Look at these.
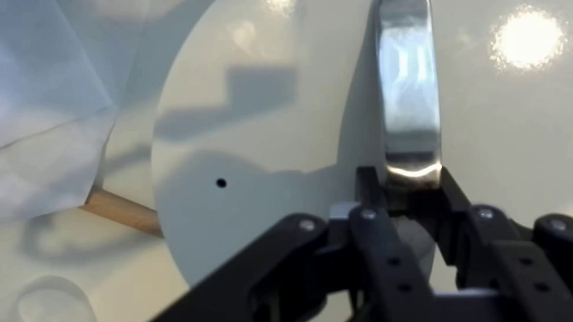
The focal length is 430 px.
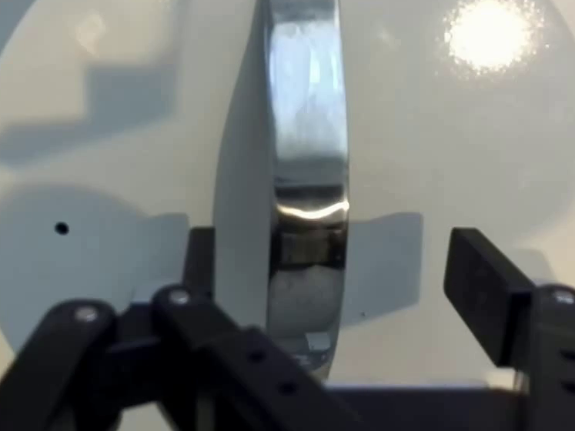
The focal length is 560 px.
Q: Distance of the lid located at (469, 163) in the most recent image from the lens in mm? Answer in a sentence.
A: The lid located at (469, 163) in the most recent image lies at roughly 184 millimetres from the camera.
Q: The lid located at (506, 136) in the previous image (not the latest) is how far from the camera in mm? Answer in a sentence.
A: The lid located at (506, 136) in the previous image (not the latest) is at a depth of 177 millimetres.
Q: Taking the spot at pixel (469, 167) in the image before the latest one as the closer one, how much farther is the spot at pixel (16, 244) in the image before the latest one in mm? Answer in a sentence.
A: The distance from the camera to the spot at pixel (16, 244) in the image before the latest one exceeds that to the spot at pixel (469, 167) in the image before the latest one by 155 millimetres.
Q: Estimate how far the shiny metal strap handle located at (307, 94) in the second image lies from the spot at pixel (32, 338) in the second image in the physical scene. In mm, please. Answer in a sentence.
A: The distance from the spot at pixel (32, 338) in the second image to the shiny metal strap handle located at (307, 94) in the second image is 90 millimetres.
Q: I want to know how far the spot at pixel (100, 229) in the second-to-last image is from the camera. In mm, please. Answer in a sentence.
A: In camera coordinates, the spot at pixel (100, 229) in the second-to-last image has a depth of 328 millimetres.
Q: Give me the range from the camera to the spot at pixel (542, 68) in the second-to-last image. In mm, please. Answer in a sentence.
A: The spot at pixel (542, 68) in the second-to-last image appears at a camera distance of 169 millimetres.
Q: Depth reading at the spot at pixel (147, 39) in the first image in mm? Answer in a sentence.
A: The spot at pixel (147, 39) in the first image sits 291 millimetres from the camera.
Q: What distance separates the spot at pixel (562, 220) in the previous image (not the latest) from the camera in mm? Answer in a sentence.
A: The spot at pixel (562, 220) in the previous image (not the latest) is at a depth of 116 millimetres.
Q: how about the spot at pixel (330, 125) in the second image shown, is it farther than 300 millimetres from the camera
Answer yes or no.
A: no
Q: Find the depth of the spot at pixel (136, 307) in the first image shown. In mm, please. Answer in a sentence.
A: The depth at the spot at pixel (136, 307) in the first image shown is 344 millimetres.
